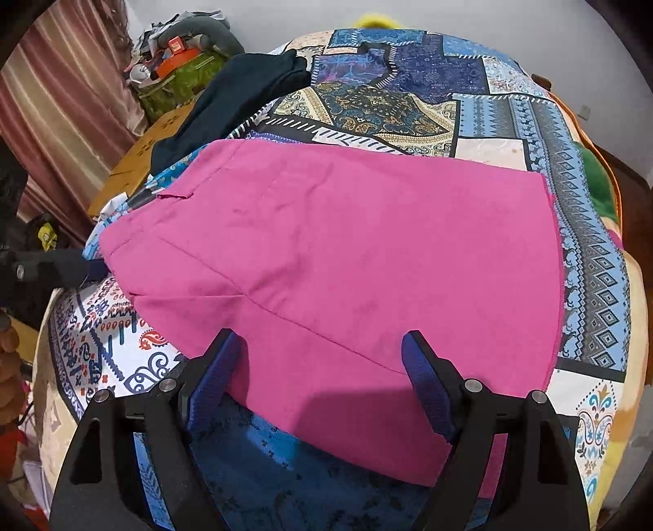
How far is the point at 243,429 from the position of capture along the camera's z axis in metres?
0.086

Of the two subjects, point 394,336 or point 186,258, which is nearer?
point 394,336

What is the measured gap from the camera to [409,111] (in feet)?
0.971

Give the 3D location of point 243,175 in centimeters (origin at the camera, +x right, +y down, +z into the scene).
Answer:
(-6.6, -8.2, 20.2)

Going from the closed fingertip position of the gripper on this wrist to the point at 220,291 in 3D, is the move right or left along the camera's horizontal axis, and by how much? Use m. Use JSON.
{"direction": "left", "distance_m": 0.052}

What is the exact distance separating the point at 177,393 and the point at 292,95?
1.192 feet

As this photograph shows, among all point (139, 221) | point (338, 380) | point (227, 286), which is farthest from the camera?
point (139, 221)

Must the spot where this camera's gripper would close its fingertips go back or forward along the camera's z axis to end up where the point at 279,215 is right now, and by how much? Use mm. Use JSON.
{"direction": "forward", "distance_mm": 39}

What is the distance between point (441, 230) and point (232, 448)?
0.543 feet

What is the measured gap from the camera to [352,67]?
43.3cm

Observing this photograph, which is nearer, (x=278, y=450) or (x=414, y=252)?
(x=278, y=450)

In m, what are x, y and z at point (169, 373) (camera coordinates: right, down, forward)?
(-0.068, 0.046, 0.093)

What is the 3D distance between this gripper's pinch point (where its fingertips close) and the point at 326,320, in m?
0.016

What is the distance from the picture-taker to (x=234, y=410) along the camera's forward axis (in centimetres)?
9.1

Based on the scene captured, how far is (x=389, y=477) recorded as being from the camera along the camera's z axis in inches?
3.07

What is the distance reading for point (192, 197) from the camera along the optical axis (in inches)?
7.38

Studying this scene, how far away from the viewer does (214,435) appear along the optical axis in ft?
0.266

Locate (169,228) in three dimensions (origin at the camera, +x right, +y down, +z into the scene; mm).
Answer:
(-108, -31, 159)

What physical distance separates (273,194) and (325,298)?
99mm

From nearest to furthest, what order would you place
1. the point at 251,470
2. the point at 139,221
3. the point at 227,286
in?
the point at 251,470 < the point at 227,286 < the point at 139,221

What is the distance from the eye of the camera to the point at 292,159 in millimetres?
211

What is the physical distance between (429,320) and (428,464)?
0.070 meters

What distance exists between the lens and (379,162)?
209 mm

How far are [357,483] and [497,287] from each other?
125mm

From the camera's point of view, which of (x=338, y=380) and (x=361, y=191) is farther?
(x=361, y=191)

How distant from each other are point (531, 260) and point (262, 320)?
6.71 inches

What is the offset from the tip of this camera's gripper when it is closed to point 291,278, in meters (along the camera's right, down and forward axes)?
(-0.016, -0.032, 0.004)
